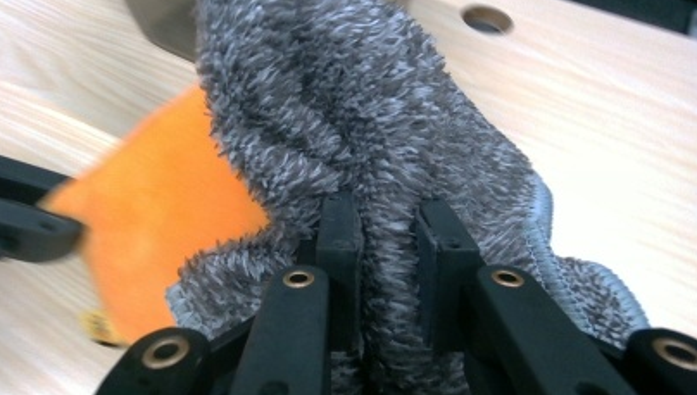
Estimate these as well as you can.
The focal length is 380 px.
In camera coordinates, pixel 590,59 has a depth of 33.4cm.
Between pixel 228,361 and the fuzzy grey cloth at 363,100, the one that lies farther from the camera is the fuzzy grey cloth at 363,100.
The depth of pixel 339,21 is 10.0cm.
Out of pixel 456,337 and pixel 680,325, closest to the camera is pixel 456,337.
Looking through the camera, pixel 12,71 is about 28.1cm away.
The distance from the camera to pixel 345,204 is 9.2cm.
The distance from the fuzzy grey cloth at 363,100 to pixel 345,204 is 2.8cm.
